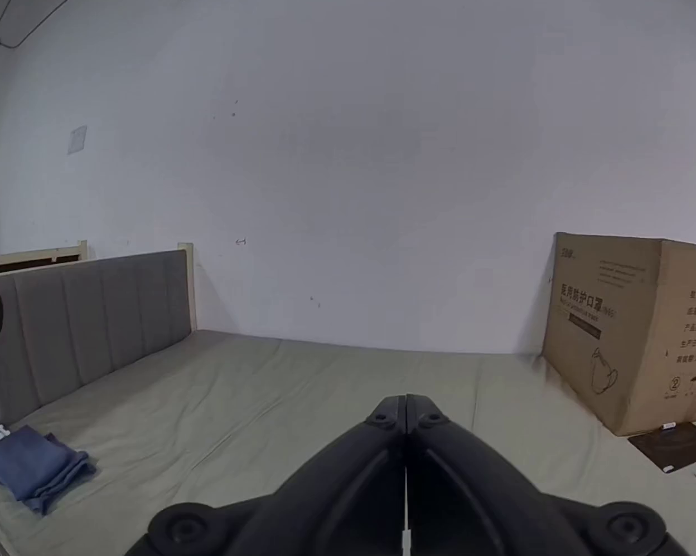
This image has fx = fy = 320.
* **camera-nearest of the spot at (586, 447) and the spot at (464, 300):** The spot at (586, 447).
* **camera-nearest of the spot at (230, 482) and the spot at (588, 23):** The spot at (230, 482).
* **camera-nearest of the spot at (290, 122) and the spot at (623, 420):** The spot at (623, 420).
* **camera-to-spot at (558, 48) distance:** 88 cm.
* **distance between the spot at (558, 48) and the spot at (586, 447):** 145 cm.
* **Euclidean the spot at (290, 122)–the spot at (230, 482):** 120 cm.
